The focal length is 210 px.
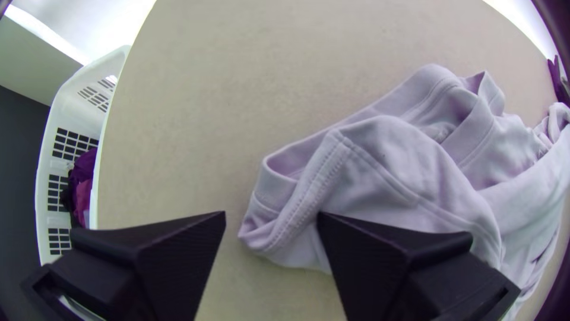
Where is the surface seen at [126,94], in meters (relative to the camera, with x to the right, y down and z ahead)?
(-0.161, -0.077, 0.176)

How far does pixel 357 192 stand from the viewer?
0.092m

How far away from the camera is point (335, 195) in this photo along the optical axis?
0.096 metres

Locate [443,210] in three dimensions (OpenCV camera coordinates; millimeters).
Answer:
(92, 24, 78)

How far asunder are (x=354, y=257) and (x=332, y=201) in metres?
0.035

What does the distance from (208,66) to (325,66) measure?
97mm

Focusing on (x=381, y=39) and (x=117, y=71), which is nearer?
(x=381, y=39)

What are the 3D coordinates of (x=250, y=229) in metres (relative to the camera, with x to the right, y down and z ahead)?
(-0.011, 0.036, 0.110)

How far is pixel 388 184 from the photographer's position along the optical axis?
0.086m

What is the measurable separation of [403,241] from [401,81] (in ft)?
0.421

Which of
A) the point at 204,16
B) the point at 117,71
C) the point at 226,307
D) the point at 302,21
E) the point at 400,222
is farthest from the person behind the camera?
the point at 117,71

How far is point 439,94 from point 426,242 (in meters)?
0.108

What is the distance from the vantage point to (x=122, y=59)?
22.3 cm

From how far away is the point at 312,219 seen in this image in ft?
0.325

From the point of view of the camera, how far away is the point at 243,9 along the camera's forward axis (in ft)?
0.531

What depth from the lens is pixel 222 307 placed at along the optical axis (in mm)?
125

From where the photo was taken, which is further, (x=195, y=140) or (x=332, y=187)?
(x=195, y=140)

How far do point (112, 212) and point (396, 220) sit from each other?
0.236 m

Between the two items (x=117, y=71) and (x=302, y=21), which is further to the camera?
(x=117, y=71)

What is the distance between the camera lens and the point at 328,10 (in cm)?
14.4

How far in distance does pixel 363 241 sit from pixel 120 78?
284 mm

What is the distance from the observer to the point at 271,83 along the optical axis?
0.142 metres

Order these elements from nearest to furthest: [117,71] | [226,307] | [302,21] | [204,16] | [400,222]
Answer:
[400,222], [226,307], [302,21], [204,16], [117,71]
